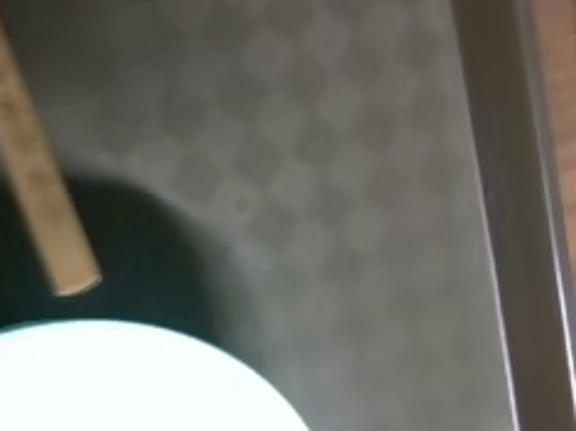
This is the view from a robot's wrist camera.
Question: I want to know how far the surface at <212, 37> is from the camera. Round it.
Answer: It's roughly 20 cm from the lens.

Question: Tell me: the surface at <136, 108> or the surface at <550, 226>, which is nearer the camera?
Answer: The surface at <136, 108>, I think.

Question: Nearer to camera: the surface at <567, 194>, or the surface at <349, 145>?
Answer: The surface at <349, 145> is closest.

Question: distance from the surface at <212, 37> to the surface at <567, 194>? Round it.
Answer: Looks like 12 cm.

